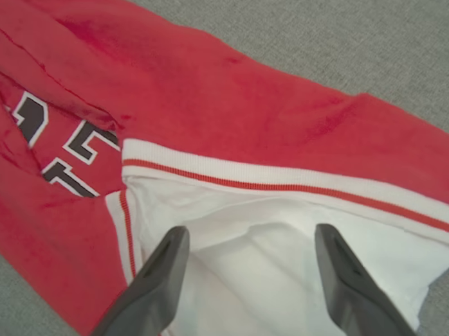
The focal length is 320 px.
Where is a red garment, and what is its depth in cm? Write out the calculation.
Position in the image: (123, 70)
Endpoints: (76, 329), (193, 29)
Apparent size = sqrt((193 - 76)**2 + (329 - 29)**2) = 322 px
Actual size ~ 16.4 cm
Distance from the camera = focal length * actual size / apparent size = 320 * 16.4 / 322 = 16.3 cm
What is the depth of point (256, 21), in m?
0.19
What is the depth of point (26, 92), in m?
0.19
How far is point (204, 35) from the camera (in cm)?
16.7
